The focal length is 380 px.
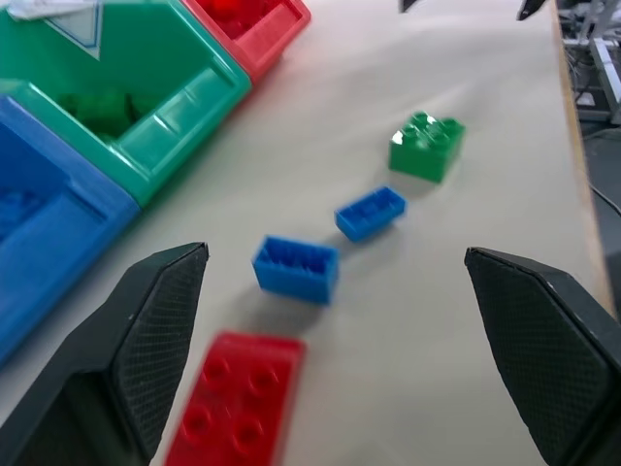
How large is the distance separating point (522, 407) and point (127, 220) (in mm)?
171

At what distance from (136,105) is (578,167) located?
0.287 meters

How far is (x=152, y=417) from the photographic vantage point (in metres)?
0.068

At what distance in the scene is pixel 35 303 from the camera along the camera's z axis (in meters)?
0.147

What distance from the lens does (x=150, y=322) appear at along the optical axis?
0.222 feet

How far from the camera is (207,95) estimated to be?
0.236m

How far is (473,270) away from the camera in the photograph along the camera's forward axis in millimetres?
99

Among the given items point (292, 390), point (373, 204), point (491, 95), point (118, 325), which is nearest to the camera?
point (118, 325)

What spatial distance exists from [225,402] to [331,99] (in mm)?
229

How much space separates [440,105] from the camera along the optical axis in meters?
0.262

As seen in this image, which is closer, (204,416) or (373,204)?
(204,416)

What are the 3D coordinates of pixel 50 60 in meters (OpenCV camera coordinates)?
(-0.187, -0.126, 0.273)

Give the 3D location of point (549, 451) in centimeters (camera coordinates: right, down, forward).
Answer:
(4.3, 3.9, 6.8)

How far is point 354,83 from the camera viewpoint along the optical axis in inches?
11.70

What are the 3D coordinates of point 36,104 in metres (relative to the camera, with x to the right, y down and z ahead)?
(-0.121, -0.058, 0.168)

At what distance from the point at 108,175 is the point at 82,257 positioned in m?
0.041

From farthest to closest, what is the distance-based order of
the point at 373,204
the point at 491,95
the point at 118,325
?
the point at 491,95 > the point at 373,204 > the point at 118,325

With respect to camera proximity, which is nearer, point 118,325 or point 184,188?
point 118,325

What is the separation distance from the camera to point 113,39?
26.9cm

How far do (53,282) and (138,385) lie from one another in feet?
0.382

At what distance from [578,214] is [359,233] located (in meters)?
0.105

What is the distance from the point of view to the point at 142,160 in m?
0.193

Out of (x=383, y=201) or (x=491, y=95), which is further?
(x=491, y=95)
